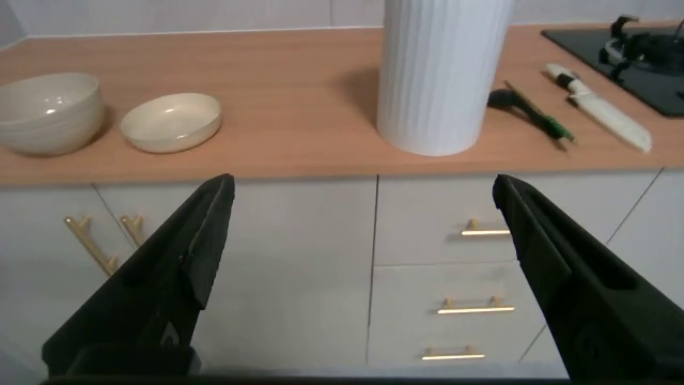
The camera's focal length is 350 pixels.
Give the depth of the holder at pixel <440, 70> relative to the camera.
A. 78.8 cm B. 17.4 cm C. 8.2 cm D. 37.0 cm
D.
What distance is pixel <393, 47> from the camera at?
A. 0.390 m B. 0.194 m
A.
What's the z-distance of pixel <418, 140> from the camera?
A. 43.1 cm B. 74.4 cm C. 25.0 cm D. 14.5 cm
A.
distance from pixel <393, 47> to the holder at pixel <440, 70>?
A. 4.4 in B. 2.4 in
B.
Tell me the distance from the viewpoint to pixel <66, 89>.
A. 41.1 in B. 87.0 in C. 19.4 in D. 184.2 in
C.
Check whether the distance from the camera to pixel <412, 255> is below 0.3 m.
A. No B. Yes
A.
